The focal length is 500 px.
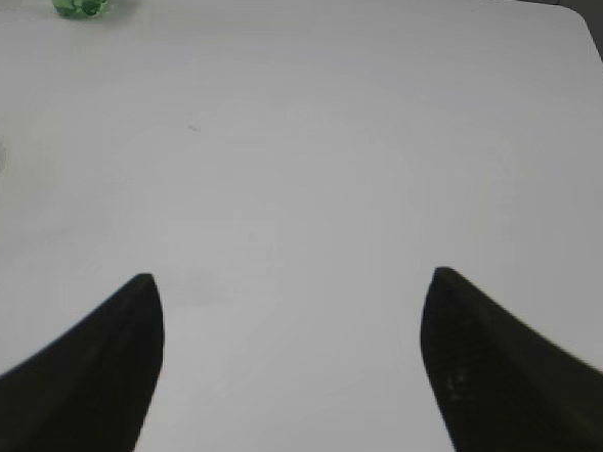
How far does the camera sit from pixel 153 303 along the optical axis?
112mm

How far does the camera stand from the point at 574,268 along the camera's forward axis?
0.378 m

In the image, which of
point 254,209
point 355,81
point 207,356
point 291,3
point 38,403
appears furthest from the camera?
point 291,3

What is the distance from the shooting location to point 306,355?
12.98 inches

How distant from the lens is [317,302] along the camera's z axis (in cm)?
35.2

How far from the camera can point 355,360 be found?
0.329m

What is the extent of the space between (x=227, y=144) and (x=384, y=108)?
0.505 feet

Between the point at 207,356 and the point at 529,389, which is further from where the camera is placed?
the point at 207,356

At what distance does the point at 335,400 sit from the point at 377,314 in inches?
2.60

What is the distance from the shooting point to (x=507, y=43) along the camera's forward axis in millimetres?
548

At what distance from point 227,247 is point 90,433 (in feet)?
0.965

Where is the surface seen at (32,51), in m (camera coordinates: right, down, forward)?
(-0.270, -0.175, 0.501)

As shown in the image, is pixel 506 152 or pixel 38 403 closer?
pixel 38 403

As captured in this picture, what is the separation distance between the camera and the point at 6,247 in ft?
1.203

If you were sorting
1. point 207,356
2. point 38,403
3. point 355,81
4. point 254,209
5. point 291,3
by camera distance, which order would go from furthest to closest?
1. point 291,3
2. point 355,81
3. point 254,209
4. point 207,356
5. point 38,403

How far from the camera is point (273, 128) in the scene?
17.79 inches

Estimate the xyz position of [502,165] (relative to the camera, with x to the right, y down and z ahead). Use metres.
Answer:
(0.174, -0.053, 0.438)

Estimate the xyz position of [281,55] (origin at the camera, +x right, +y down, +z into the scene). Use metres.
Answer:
(-0.021, -0.177, 0.516)

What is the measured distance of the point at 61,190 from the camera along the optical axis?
39.9 centimetres

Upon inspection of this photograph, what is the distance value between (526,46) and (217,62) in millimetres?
334

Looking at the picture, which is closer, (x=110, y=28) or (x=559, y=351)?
(x=559, y=351)

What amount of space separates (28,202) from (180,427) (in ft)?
0.707

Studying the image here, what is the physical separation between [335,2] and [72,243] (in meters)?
0.403
